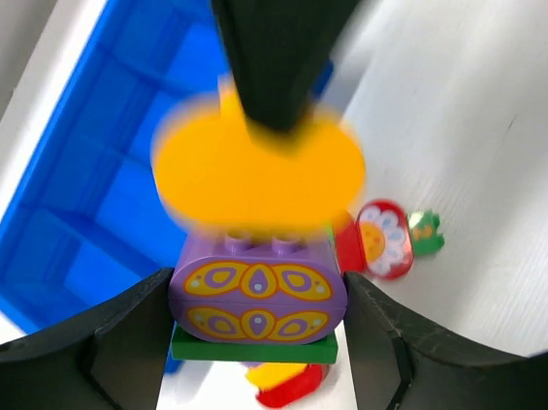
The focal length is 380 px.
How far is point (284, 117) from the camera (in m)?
0.101
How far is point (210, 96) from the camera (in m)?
0.387
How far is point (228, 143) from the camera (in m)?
0.110
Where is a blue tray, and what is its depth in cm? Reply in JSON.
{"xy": [84, 230], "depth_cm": 37.6}
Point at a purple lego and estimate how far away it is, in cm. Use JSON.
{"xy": [240, 290], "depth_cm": 12.9}
